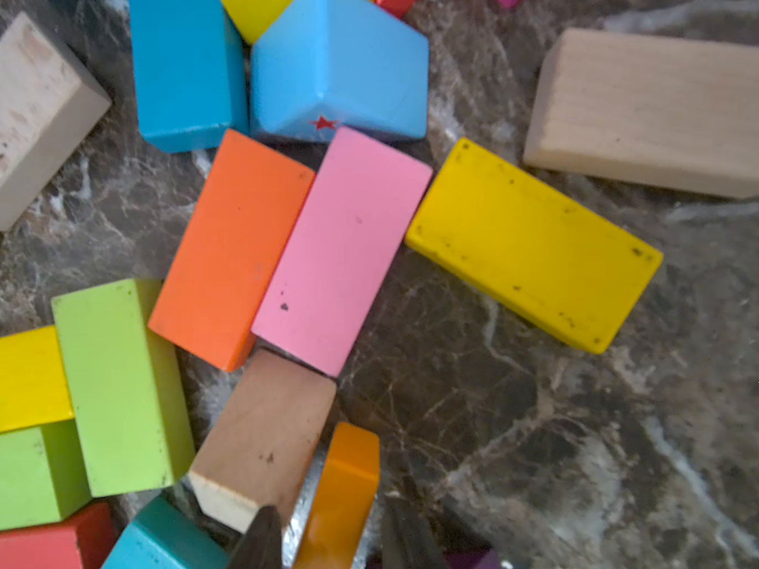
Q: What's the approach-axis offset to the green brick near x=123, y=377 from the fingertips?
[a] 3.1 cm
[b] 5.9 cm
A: a
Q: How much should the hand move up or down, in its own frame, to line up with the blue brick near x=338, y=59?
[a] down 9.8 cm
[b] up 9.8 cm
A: b
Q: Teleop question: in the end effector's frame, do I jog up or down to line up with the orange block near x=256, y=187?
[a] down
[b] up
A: b
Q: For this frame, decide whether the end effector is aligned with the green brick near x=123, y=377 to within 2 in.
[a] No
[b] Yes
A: a
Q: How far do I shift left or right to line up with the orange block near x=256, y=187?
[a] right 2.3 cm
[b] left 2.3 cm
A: b
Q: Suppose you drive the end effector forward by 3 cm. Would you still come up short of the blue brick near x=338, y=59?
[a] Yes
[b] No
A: a
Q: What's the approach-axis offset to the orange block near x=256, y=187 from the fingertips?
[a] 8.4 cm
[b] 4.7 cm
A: b
